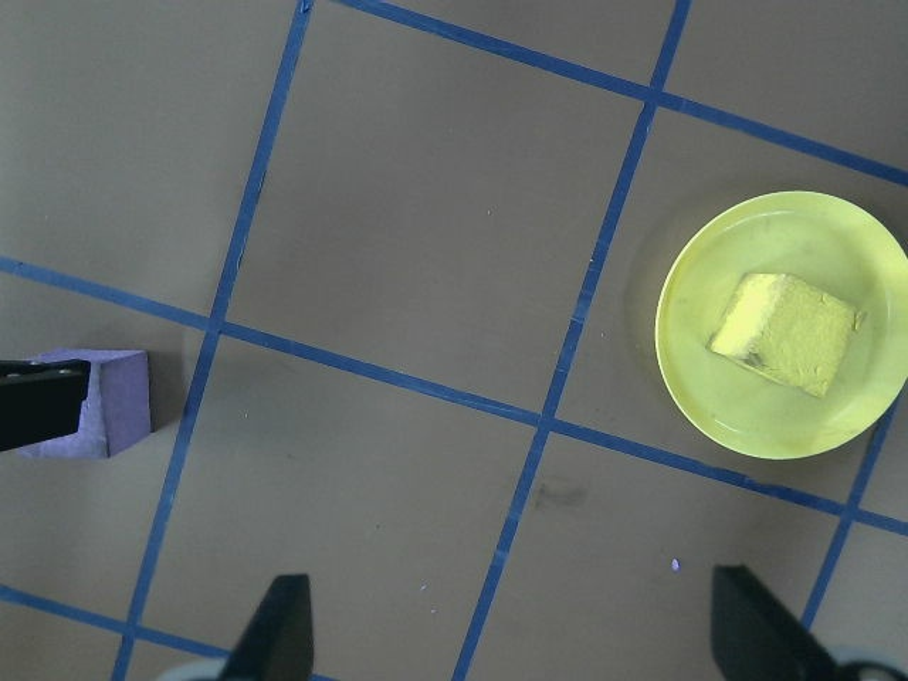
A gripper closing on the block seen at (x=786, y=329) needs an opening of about 8.1 centimeters.
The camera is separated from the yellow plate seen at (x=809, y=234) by 45.9 centimeters.
